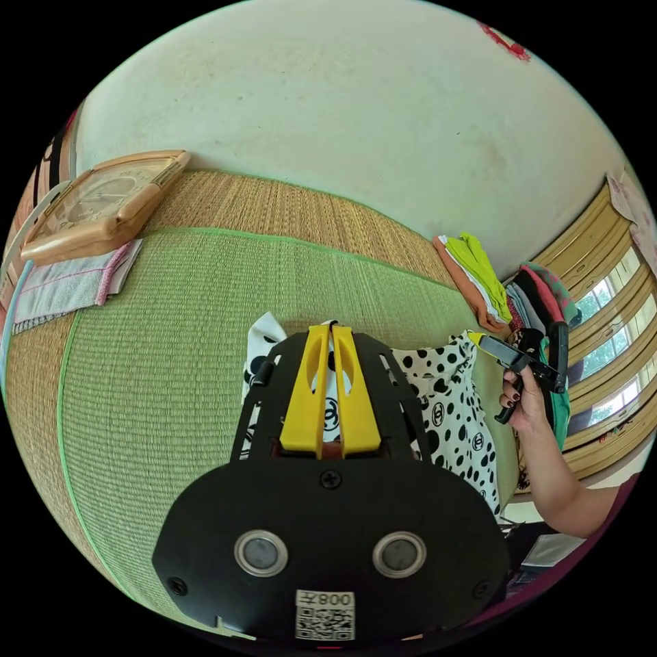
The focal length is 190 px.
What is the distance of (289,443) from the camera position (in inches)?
2.41

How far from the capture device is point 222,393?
16.2 centimetres

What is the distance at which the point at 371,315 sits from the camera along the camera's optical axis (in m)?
0.29

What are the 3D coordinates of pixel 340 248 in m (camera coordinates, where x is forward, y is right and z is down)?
(0.339, 0.017, -0.163)

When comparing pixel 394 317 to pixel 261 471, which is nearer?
pixel 261 471

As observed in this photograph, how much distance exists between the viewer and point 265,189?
0.33 metres

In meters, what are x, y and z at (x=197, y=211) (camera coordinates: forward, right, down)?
(0.236, -0.226, -0.209)

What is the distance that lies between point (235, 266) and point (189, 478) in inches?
9.70

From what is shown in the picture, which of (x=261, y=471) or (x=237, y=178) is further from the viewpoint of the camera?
(x=237, y=178)

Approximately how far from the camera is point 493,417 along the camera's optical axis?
0.34 m

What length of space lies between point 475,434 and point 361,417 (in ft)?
1.13

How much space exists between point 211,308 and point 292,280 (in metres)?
0.11

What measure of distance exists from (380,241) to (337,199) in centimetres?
16.7

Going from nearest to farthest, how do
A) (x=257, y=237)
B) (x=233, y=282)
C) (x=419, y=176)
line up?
(x=233, y=282) < (x=257, y=237) < (x=419, y=176)

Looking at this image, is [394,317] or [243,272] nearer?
[243,272]

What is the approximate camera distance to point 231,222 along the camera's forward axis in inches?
10.04

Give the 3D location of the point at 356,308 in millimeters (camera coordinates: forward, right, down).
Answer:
(287, 39, -42)

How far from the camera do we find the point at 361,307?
29.2cm

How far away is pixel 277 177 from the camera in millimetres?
367

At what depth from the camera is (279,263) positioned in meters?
0.26

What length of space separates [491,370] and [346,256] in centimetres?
50.0

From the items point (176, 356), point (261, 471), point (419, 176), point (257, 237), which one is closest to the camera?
point (261, 471)

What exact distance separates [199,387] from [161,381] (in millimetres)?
41
